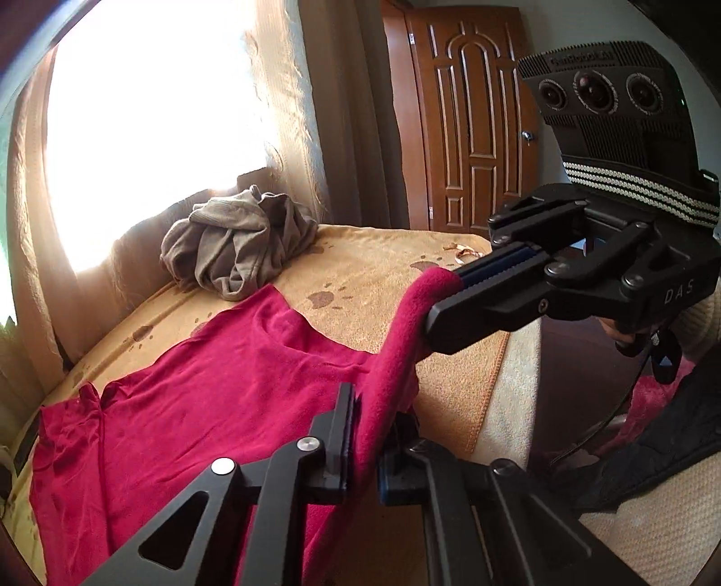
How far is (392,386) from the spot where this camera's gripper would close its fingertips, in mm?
49

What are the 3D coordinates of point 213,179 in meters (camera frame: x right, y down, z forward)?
(-0.382, -0.353, 0.571)

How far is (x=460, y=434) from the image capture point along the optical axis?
0.181m

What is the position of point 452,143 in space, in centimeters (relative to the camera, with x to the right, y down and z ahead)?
(62.7, -123.6, 162.8)

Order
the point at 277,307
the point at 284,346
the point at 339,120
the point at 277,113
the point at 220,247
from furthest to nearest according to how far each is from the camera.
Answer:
1. the point at 339,120
2. the point at 277,113
3. the point at 220,247
4. the point at 277,307
5. the point at 284,346

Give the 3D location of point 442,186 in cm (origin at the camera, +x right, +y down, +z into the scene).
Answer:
(58.8, -97.6, 185.9)

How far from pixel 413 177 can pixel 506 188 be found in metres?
0.706

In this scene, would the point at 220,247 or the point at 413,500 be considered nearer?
the point at 413,500

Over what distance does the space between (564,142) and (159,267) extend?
0.717m

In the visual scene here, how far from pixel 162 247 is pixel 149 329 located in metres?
0.161

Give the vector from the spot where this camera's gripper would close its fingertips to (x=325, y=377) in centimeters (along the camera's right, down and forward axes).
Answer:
(-3.3, 1.7, 10.8)

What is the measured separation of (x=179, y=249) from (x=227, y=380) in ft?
1.036

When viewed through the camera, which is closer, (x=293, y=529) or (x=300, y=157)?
(x=293, y=529)

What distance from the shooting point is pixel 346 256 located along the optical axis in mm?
447

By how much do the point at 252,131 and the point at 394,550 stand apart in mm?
884

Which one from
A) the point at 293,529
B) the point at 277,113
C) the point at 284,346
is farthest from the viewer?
the point at 277,113

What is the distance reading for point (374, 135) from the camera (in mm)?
879

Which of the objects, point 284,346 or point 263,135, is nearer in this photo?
point 284,346

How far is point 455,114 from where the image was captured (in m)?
1.483

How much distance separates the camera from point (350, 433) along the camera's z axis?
88 mm

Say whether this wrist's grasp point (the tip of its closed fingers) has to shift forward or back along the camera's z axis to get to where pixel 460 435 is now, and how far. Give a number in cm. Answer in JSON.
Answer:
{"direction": "forward", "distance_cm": 5.0}

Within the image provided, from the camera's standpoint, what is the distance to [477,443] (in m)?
0.172

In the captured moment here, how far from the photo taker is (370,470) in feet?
0.255

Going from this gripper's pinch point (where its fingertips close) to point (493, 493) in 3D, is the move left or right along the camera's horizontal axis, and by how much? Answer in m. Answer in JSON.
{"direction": "right", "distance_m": 0.035}

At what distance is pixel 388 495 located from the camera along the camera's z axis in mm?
66

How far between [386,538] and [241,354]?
23.7 cm

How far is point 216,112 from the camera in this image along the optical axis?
494mm
